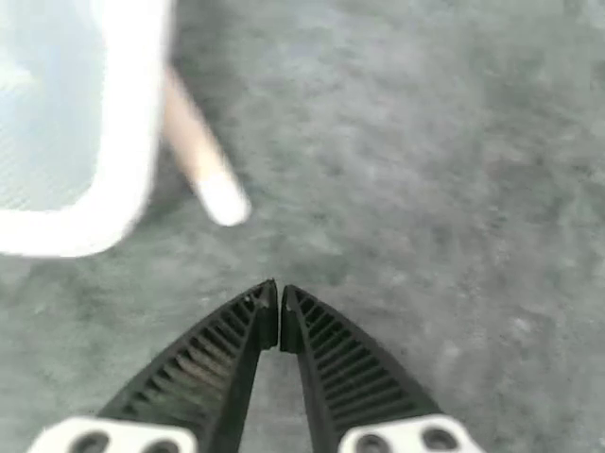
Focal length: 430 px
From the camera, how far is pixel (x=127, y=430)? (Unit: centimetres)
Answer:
7.3
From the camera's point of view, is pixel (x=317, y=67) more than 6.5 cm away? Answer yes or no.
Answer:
Yes
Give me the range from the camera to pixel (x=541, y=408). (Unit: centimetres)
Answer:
13.3
